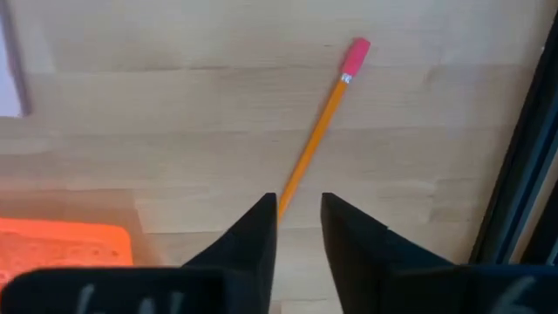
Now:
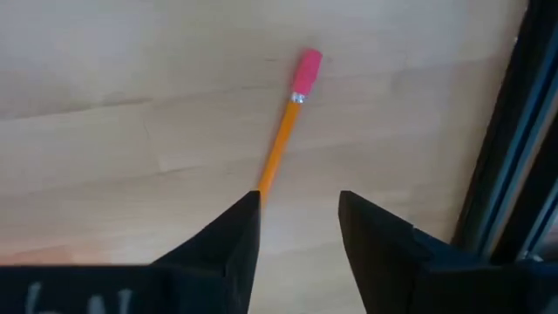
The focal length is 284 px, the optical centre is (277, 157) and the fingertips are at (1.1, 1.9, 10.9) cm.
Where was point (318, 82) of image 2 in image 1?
[364, 68]
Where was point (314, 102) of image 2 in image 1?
[358, 85]
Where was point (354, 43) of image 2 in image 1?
[398, 37]
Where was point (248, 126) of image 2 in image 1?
[300, 101]
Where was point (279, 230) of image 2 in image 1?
[310, 206]
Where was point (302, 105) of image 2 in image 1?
[348, 86]
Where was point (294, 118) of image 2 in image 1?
[340, 98]
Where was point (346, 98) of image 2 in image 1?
[387, 85]
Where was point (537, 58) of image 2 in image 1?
out of view
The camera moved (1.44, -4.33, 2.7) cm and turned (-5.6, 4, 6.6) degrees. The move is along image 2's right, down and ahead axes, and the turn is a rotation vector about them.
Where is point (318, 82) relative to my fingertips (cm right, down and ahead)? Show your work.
In image 1: (364, 68)
Lens distortion: small
Without the rotation = (364, 68) rotated by (5.6, -4, -6.6) degrees = (333, 30)
Shift in y = 30 - 82 = -52 px
Pixels from centre = 30 - 157 = -127 px
Depth = (focal length * move down - pixels from centre * move ahead) / shift = (284 * (-4.33) - (-127) * 2.7) / (-52) = (-1229.72 - (-342.9)) / (-52) = -886.82 / (-52) = 17.1 cm
Right of the camera = (x - centre x) * depth / focal length = (318 - 277) * 17.1 / 284 = 2.5 cm
Down from the camera = (y - centre y) * depth / focal length = (82 - 157) * 17.1 / 284 = -4.5 cm
From the fingertips = (right, down, depth) - fingertips = (2.5, -4.5, 17.1) - (1.1, 1.9, 10.9) = (1.4, -6.4, 6.2) cm
Between the fingers? no
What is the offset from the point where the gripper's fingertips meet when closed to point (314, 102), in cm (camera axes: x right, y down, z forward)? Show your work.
In image 1: (358, 85)
Lens distortion: small
Without the rotation = (358, 85) rotated by (5.6, -4, -6.6) degrees = (329, 48)
Shift in y = 48 - 102 = -54 px
Pixels from centre = 48 - 157 = -109 px
Depth = (focal length * move down - pixels from centre * move ahead) / shift = (284 * (-4.33) - (-109) * 2.7) / (-54) = (-1229.72 - (-294.3)) / (-54) = -935.42 / (-54) = 17.3 cm
Right of the camera = (x - centre x) * depth / focal length = (314 - 277) * 17.3 / 284 = 2.3 cm
Down from the camera = (y - centre y) * depth / focal length = (102 - 157) * 17.3 / 284 = -3.4 cm
From the fingertips = (right, down, depth) - fingertips = (2.3, -3.4, 17.3) - (1.1, 1.9, 10.9) = (1.2, -5.3, 6.4) cm
Between the fingers? no
